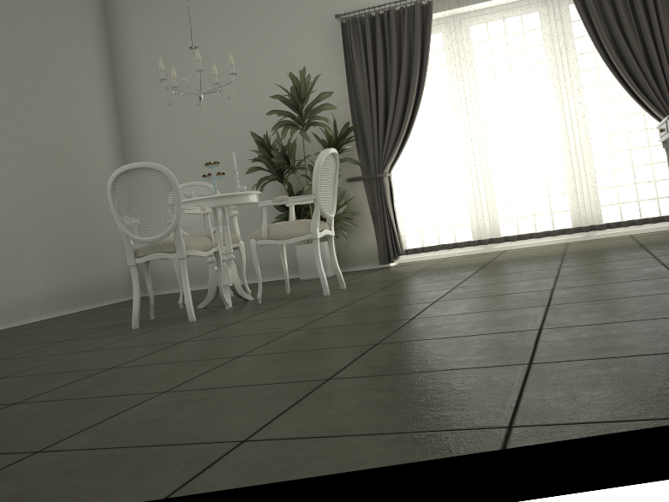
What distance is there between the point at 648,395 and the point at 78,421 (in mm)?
1584

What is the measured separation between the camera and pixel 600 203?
7114mm

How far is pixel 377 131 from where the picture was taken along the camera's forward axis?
7.58m

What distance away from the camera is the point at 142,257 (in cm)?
498

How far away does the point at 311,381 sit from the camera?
7.86ft

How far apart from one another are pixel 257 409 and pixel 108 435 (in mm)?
399

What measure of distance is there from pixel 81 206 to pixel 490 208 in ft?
13.9

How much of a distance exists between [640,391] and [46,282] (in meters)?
6.61

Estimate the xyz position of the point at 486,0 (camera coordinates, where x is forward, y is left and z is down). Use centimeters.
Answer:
(737, -152, -249)

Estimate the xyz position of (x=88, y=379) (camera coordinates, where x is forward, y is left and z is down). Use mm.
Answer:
(3084, 986, 515)

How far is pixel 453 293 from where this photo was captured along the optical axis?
4.37m

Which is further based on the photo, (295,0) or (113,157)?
(113,157)

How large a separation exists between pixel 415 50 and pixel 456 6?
64 cm

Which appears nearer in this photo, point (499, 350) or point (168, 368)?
point (499, 350)

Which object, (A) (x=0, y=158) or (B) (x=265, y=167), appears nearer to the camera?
(A) (x=0, y=158)

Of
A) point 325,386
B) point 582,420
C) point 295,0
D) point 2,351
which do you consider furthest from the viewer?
point 295,0

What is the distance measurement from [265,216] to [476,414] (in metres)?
3.87

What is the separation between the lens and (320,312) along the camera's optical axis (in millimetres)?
4380

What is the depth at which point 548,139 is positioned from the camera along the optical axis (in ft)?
23.9

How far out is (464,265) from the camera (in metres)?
6.51

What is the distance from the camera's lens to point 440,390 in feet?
6.66

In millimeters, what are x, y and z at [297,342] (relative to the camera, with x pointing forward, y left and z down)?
(3303, 159, 392)

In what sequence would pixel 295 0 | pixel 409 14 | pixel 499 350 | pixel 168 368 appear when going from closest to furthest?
pixel 499 350
pixel 168 368
pixel 409 14
pixel 295 0
